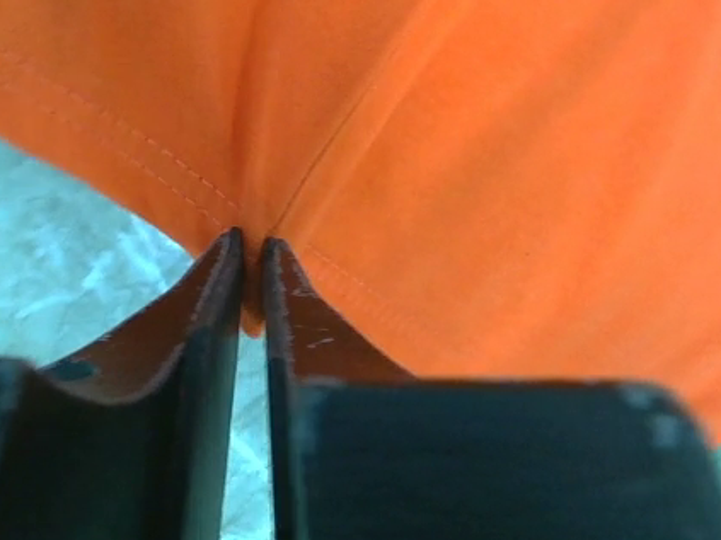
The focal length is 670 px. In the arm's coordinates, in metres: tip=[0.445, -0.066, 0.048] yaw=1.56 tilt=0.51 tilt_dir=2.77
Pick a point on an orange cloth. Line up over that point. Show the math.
Orange cloth: at (469, 29)
Where the gripper would land: (235, 196)
Error right in the image ≈ 0.065 m
Error up in the image ≈ 0.040 m
Image right, in the arm's axes = (cos(yaw), sin(yaw)) = (cos(1.56), sin(1.56)) = (0.011, 1.000)
Image up, in the arm's axes = (-sin(yaw), cos(yaw)) = (-1.000, 0.011)
Move = error right · image right + error up · image up = 0.065 · (0.011, 1.000) + 0.040 · (-1.000, 0.011) = (-0.039, 0.065) m
Target = tip + move = (0.445, -0.066) + (-0.039, 0.065) = (0.406, -0.001) m
Distance to move = √((-0.039)² + 0.065²) = 0.076 m
Lined up already (within 0.02 m)? 0.076 ≥ 0.02, so no
